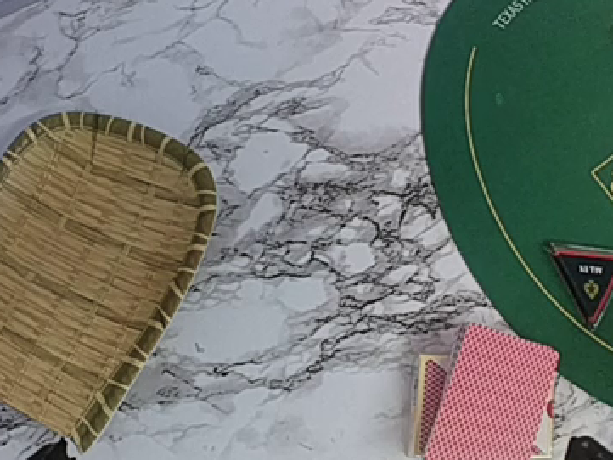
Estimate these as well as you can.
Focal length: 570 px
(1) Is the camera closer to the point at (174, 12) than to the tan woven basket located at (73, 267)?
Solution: Nope.
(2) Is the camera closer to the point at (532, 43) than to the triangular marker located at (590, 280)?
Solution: Nope.
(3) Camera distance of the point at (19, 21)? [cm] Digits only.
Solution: 45.5
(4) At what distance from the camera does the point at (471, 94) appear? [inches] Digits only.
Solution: 17.1
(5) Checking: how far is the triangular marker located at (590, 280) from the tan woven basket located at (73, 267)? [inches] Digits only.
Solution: 14.2
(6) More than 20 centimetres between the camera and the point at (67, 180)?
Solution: Yep.
